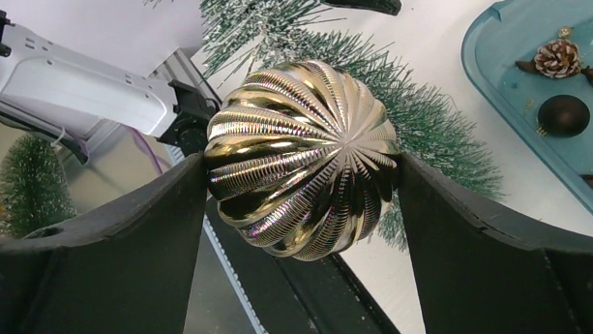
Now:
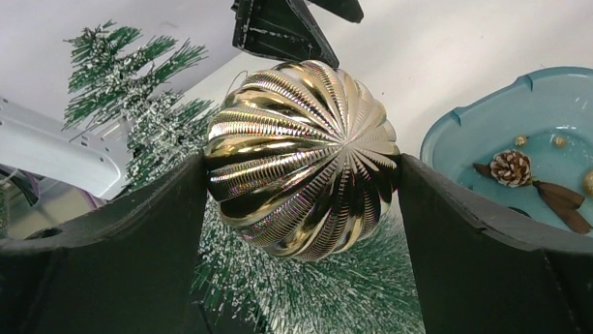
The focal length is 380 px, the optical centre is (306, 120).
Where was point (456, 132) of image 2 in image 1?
[496, 29]
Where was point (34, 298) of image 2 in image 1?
on the gripper
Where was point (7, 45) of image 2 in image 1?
[35, 7]
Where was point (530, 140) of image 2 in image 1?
[575, 30]
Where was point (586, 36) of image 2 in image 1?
out of view
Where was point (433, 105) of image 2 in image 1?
[467, 11]
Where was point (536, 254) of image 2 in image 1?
on the gripper
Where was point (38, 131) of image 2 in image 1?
[85, 71]
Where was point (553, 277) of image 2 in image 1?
on the gripper
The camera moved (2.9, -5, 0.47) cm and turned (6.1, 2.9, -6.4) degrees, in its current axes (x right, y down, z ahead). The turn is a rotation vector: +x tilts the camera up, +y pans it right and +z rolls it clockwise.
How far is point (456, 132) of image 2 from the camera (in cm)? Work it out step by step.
Match in image 1: (496, 29)
Lens distortion: small
Without the rotation = (496, 29) rotated by (-6.1, -2.9, 6.4) degrees = (476, 92)
Parallax in y = 92 − 132 = -40 px
Pixels from centre = 92 − 120 = -28 px
Depth = (focal length × move down − pixels from centre × move ahead) ÷ parallax = (380 × (-5) − (-28) × 0.47) ÷ (-40) = (-1900 − (-13.16)) ÷ (-40) = -1886.84 ÷ (-40) = 47.2 cm
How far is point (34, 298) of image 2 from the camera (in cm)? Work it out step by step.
Match in image 1: it moves with the camera, so can't triangulate
Estimated depth ≈ 5.5 cm
